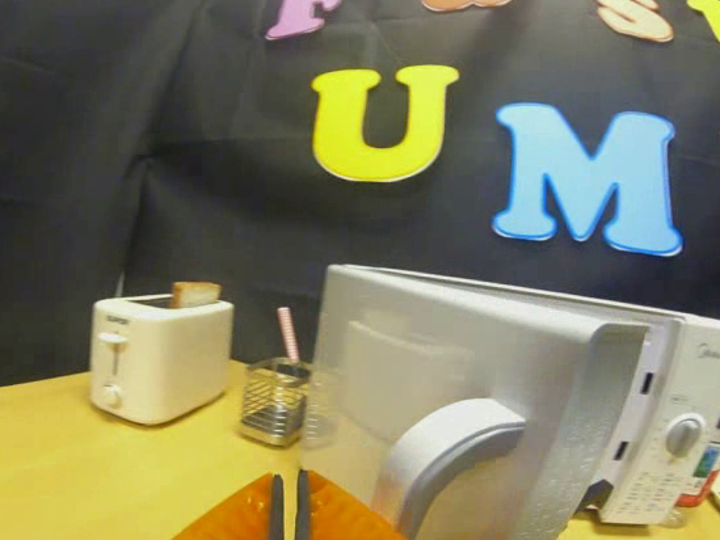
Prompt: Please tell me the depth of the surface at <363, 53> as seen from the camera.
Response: 81.6cm

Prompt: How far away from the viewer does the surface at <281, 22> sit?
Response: 90.8cm

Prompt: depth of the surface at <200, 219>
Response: 87.3cm

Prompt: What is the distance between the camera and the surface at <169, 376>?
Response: 45.1cm

